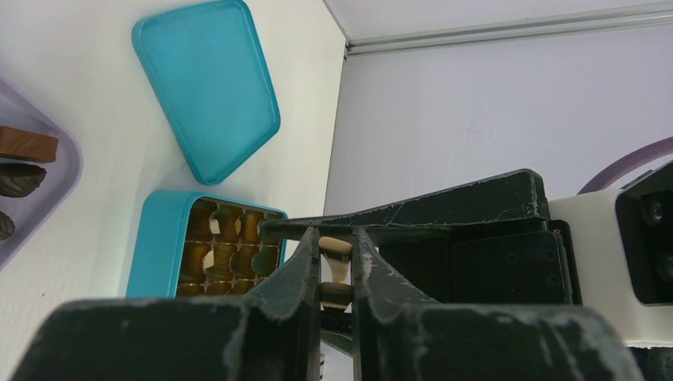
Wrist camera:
Of the right or left border of the picture, which does the teal lid at (194, 41) sit nearer to?
left
The purple tray at (28, 209) sits toward which compass direction, east or west, if this photo was taken with the camera level and looking north?
west
To get the purple tray at (28, 209) more centred, should the arm rotate the camera a bit right?
no
If this photo were printed and then turned round through a half circle, which side would the teal lid at (194, 41) be on, right or left?
right
